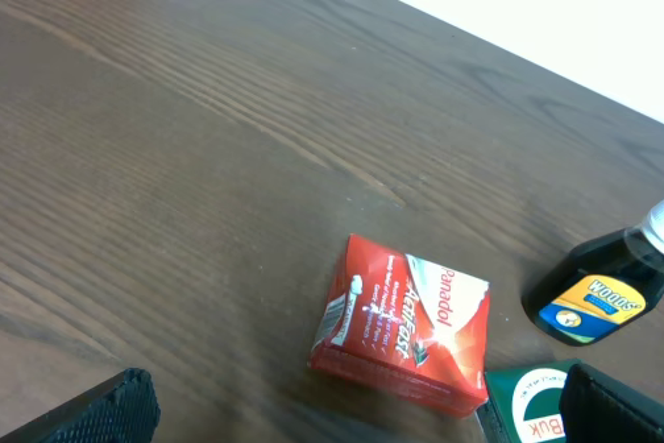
Q1. How wide is the red box at pixel (402, 327) from the gripper's point of view? Answer in a sentence.
A1. Side to side, the width of the red box at pixel (402, 327) is about 8.5 centimetres.

Q2. What's the straight distance from the small dark bottle at pixel (604, 285) over to the red box at pixel (402, 327)? Reply in plain English.
A2. Straight-line distance, the small dark bottle at pixel (604, 285) to the red box at pixel (402, 327): 11.8 centimetres.

